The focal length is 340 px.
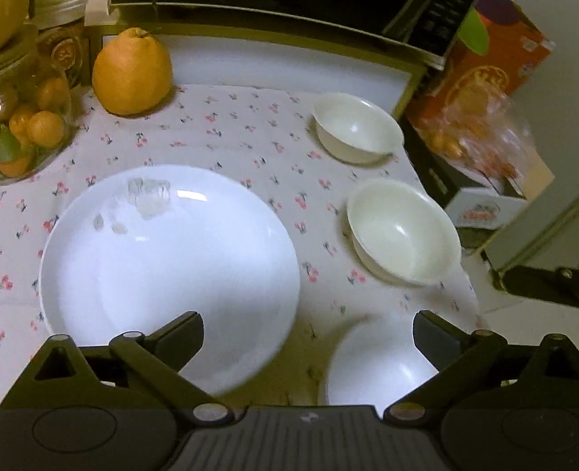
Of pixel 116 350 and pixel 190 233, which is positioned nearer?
pixel 116 350

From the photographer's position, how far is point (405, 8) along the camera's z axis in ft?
1.042

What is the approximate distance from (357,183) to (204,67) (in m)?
0.256

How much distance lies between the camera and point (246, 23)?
36.9cm

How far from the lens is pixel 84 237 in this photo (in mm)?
208

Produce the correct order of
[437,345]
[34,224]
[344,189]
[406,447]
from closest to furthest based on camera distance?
[406,447], [437,345], [34,224], [344,189]

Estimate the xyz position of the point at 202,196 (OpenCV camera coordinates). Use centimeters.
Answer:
(-6.7, -3.0, 25.1)

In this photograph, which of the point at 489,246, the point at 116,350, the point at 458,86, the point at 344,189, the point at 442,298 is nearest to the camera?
the point at 116,350

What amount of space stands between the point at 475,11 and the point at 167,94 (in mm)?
469

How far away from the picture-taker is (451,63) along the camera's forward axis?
1.753 ft

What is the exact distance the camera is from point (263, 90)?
0.424 meters

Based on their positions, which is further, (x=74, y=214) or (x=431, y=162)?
(x=431, y=162)

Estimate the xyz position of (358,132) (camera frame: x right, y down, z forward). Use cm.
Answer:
(8.7, -13.2, 40.6)

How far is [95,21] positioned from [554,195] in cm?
90.4

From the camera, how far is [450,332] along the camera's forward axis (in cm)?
10.3

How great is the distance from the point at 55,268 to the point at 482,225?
2.533 feet

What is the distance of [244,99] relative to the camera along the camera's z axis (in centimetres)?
40.0

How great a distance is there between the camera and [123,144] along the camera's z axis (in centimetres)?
30.3

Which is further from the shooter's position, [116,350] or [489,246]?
[489,246]

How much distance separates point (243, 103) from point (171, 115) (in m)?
0.094

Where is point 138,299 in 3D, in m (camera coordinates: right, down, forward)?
(-0.103, 0.043, 0.208)

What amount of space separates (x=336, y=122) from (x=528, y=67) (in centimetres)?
51.8

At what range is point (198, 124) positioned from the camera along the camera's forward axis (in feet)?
1.154
